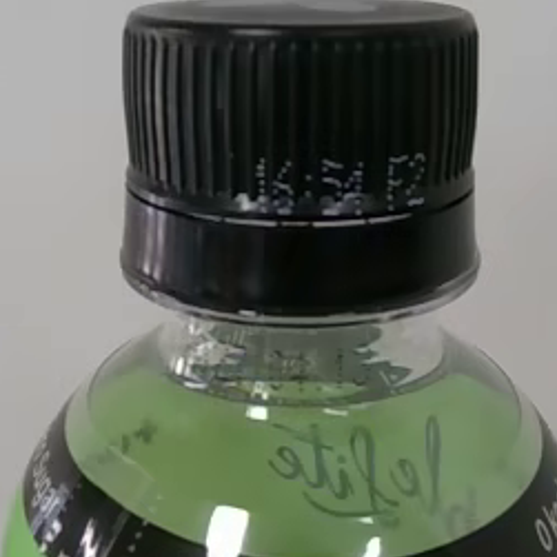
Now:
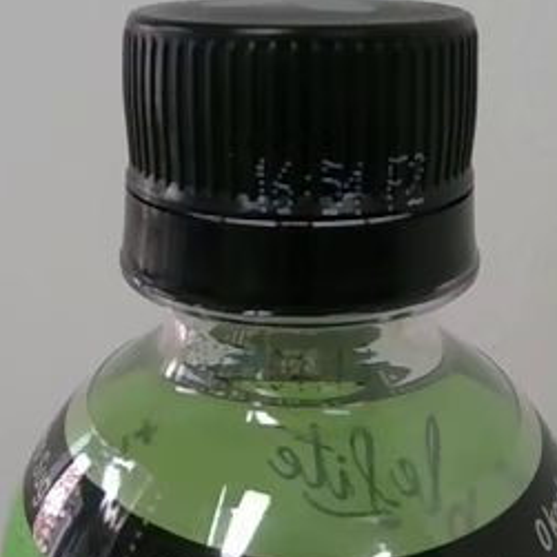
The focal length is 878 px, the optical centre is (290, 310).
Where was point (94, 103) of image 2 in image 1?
out of view
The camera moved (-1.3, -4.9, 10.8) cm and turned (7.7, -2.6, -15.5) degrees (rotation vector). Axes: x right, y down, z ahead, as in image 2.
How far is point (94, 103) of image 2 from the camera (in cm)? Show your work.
Match in image 1: out of view, so can't triangulate
Depth by eye ~ 28.3 cm
